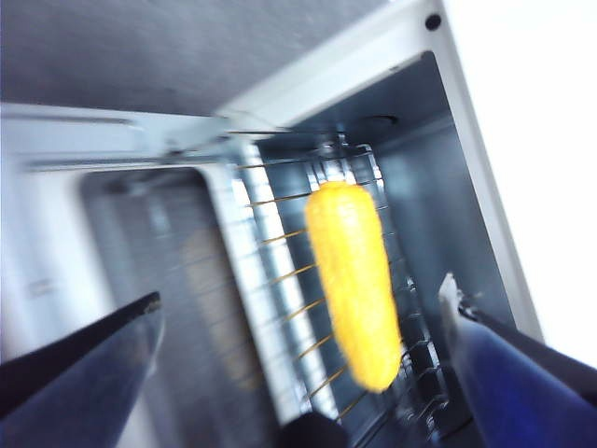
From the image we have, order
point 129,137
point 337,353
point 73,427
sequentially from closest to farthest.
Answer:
point 73,427 < point 129,137 < point 337,353

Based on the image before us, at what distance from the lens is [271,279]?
305mm

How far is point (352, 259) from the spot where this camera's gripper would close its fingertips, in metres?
0.127

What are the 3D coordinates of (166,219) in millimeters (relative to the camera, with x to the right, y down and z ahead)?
(-93, -2, 280)

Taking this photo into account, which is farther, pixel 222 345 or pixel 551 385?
pixel 222 345

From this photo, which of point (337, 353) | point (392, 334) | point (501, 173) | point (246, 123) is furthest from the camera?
point (337, 353)

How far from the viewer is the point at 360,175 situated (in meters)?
0.426

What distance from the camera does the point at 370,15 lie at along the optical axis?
0.712 feet

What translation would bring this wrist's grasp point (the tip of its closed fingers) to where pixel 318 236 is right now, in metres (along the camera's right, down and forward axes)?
(0.008, -0.017, 0.135)

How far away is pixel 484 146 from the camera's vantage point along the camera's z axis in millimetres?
201

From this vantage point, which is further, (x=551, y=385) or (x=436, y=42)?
(x=436, y=42)

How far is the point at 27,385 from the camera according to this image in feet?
0.193

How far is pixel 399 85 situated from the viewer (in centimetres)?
25.8

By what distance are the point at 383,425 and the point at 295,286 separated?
0.223 metres

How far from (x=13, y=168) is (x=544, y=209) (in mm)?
239

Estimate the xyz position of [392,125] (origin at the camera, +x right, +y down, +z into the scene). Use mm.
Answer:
(76, -86, 370)

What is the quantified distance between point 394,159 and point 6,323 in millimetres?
354

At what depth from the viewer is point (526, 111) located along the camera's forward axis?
20.0 cm

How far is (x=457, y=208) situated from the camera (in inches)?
16.27

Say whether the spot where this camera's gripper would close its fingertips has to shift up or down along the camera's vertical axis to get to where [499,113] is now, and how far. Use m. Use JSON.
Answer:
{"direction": "up", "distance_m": 0.078}

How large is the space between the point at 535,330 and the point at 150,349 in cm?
19.0

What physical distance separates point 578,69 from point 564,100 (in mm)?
14

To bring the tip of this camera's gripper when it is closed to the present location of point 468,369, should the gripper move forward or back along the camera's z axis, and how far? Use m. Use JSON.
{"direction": "back", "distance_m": 0.045}

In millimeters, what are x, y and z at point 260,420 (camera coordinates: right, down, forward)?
(-32, 139, 296)

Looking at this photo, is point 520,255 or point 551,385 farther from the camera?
point 520,255

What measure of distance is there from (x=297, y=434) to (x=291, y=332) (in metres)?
0.171

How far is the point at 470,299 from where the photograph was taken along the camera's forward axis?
422mm
